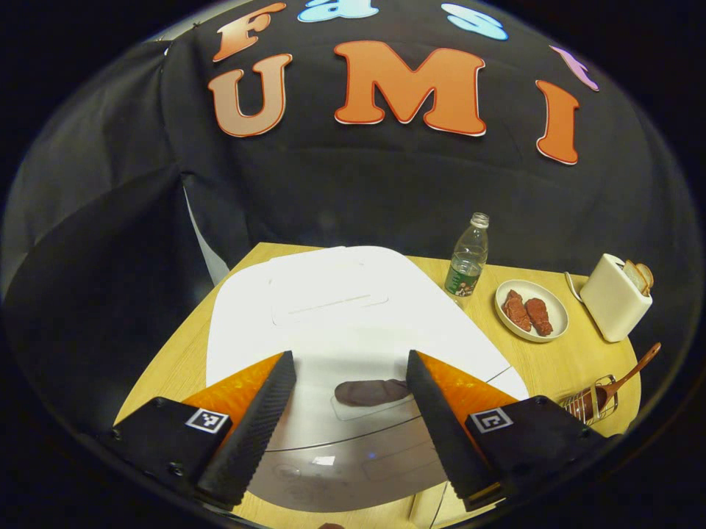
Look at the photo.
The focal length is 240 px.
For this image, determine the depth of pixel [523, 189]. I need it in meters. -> 0.470 m from the camera.
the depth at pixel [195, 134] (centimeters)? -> The camera is 57.6 cm from pixel [195, 134].
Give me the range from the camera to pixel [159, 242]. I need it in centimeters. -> Depth: 63.3 cm.
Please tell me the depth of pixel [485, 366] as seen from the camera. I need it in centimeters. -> The camera is 14.1 cm from pixel [485, 366].
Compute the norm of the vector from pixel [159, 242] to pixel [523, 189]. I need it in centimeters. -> Estimated: 116.3 cm.
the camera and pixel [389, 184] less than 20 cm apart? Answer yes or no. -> no
